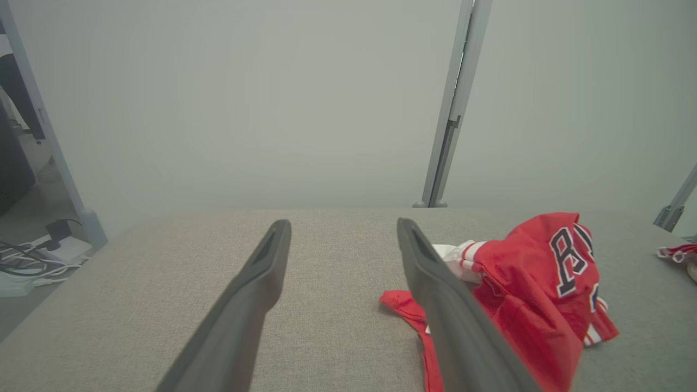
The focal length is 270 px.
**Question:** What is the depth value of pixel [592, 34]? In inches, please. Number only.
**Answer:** 25.8

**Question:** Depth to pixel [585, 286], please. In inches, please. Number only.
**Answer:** 9.4

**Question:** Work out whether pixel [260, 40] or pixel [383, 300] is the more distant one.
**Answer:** pixel [260, 40]

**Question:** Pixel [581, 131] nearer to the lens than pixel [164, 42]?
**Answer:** No

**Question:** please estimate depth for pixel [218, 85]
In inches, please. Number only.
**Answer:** 24.0

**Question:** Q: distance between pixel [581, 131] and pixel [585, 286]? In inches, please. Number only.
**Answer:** 31.1

